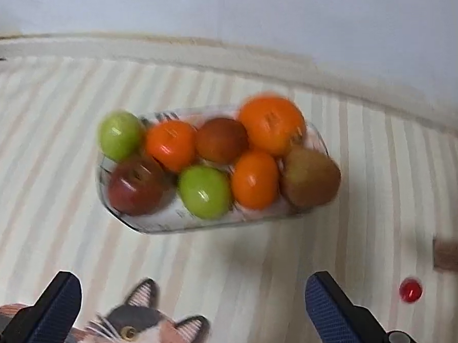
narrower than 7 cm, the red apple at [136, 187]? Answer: Yes
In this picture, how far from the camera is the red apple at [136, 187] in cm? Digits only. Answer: 30.5
